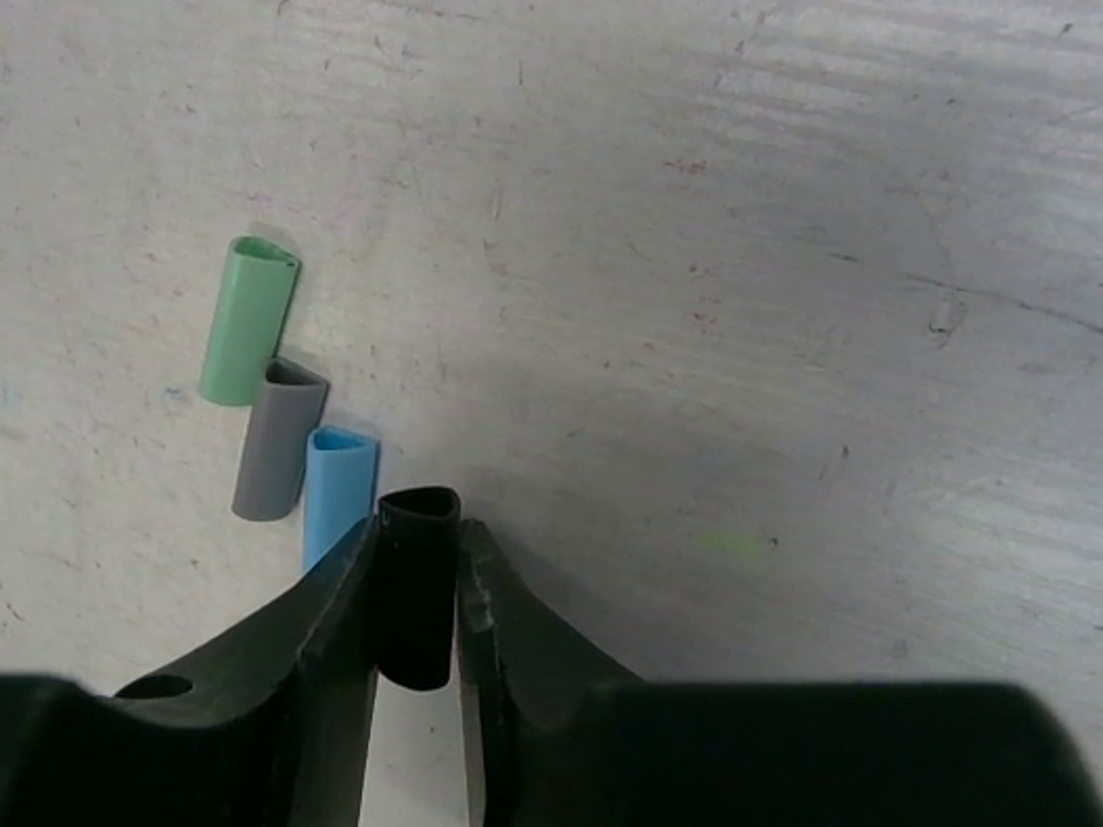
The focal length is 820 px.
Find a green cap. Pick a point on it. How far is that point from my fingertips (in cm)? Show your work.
Where the fingertips would meet: at (419, 541), depth ≈ 14.9 cm
Green cap: at (256, 279), depth ≈ 14.5 cm
Ahead = object depth − fingertip depth = 14.5 − 14.9 = -0.4 cm
Right of the fingertips ≈ -2.9 cm
Down from the fingertips ≈ -4.7 cm
Straight-line distance = √(ahead² + right² + down²) = √((-0.4)² + (-2.9)² + (-4.7)²) = 5.5 cm
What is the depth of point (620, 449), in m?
0.13
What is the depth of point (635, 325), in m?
0.13
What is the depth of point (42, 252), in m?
0.18
